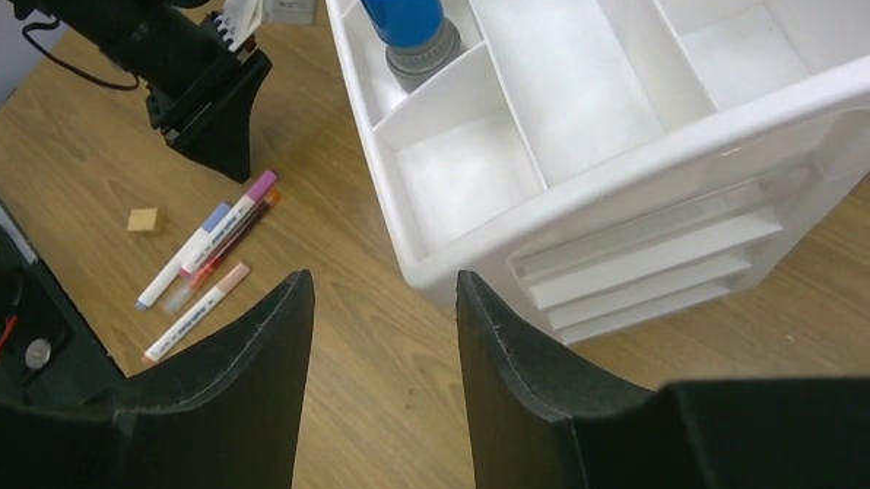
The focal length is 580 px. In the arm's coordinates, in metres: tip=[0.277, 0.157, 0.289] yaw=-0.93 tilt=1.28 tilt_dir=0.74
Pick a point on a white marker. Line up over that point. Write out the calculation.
White marker: at (196, 314)
Going straight down, the gripper lands at: (530, 384)
Error right in the image ≈ -0.277 m
Error up in the image ≈ 0.069 m
Image right, in the arm's axes = (cos(yaw), sin(yaw)) = (cos(-0.93), sin(-0.93)) = (0.598, -0.802)
Image up, in the arm's axes = (-sin(yaw), cos(yaw)) = (0.802, 0.598)
Move = error right × image right + error up × image up = -0.277 × (0.598, -0.802) + 0.069 × (0.802, 0.598) = (-0.110, 0.263) m
Goal = tip + move = (0.277, 0.157) + (-0.110, 0.263) = (0.167, 0.420) m
Distance to move = √((-0.110)² + 0.263²) = 0.285 m
Lined up already (within 0.02 m)? 0.285 ≥ 0.02, so no
